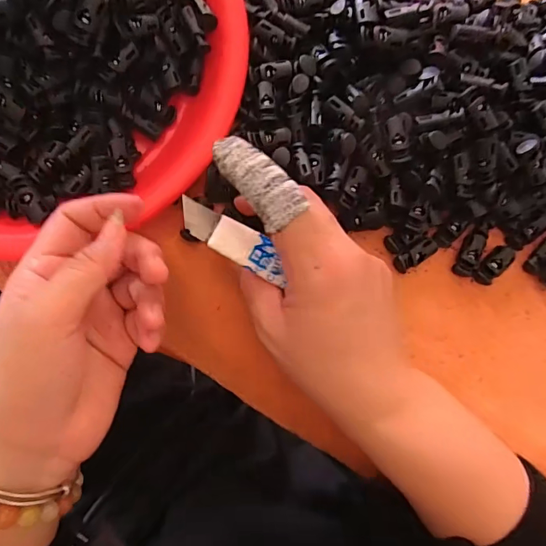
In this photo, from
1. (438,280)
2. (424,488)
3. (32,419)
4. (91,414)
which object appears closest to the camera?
(32,419)

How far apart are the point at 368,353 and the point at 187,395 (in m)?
0.182

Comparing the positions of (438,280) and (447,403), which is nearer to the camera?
(447,403)

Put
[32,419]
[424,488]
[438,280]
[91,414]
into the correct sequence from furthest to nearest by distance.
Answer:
[438,280]
[424,488]
[91,414]
[32,419]

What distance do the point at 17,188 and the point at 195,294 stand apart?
4.62 inches

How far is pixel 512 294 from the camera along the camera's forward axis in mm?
305

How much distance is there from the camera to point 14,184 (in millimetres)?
229

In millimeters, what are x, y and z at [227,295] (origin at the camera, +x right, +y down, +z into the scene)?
(-29, 14, 268)

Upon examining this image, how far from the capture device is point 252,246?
0.236 metres

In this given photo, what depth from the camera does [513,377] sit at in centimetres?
29.9

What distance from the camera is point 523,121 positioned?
290 mm

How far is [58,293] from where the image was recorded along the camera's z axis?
0.574ft

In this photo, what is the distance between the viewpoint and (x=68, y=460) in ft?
0.617

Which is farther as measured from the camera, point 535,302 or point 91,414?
point 535,302

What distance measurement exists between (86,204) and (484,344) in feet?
0.843

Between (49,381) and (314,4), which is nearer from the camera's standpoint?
(49,381)

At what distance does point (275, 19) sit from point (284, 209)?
0.145 meters

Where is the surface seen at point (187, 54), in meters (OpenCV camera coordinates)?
(-0.054, -0.134, 0.267)

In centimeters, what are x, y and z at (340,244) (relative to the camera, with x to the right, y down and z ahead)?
(3.2, -1.4, 21.7)

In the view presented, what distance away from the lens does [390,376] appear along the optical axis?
8.80 inches

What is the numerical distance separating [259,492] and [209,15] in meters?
0.338

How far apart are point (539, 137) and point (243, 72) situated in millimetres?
184

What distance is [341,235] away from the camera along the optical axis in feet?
0.733
